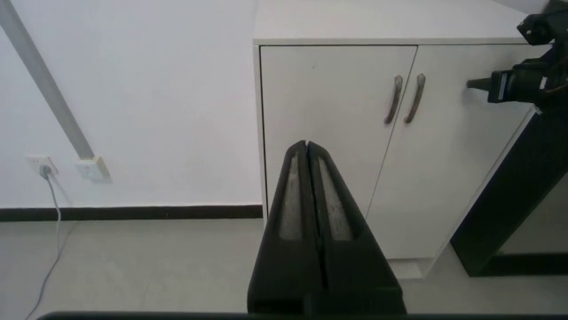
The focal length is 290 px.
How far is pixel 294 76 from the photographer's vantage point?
1.568 ft

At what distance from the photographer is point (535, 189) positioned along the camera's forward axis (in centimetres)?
69.7

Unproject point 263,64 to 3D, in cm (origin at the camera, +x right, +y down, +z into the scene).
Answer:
(-3.0, -15.3, 46.0)

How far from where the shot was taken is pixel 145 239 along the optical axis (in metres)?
1.088

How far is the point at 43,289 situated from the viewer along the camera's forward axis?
0.967 metres

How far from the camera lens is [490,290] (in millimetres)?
967

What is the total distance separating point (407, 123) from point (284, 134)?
233mm

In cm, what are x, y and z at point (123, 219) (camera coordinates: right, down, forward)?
(-62.3, 22.3, 114.4)

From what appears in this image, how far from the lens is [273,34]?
1.481 feet

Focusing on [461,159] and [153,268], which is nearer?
[461,159]

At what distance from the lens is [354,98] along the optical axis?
51.4 cm

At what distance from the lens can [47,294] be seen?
0.955 metres

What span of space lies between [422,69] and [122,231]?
1.130 m

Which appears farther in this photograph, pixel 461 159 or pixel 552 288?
pixel 552 288

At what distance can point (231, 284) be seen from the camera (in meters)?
0.971

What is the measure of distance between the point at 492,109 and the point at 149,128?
86.3 cm

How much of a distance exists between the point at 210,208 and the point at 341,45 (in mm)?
837

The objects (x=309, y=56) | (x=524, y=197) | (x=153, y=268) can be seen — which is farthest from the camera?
(x=153, y=268)

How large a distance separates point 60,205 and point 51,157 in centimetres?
24.9

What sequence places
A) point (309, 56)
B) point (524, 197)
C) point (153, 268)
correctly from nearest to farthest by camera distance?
point (309, 56) → point (524, 197) → point (153, 268)

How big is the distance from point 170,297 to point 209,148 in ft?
1.625

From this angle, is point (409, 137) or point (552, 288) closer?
point (409, 137)

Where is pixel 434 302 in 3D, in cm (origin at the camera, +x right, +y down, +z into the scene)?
(49.0, 45.3, 93.5)
